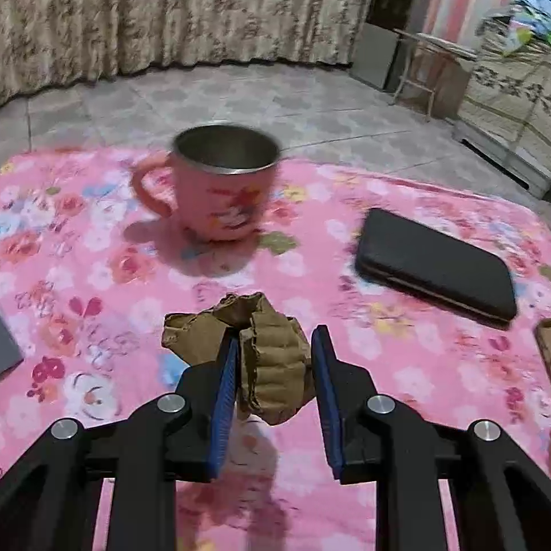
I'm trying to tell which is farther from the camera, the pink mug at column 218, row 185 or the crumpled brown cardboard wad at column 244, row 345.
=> the pink mug
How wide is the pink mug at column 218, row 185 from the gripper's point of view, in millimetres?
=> 75 millimetres
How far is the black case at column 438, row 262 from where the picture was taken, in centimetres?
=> 26.9 centimetres
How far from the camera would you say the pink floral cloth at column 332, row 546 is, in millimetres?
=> 123 millimetres
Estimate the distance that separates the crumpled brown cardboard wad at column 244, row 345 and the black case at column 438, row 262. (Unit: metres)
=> 0.219 metres
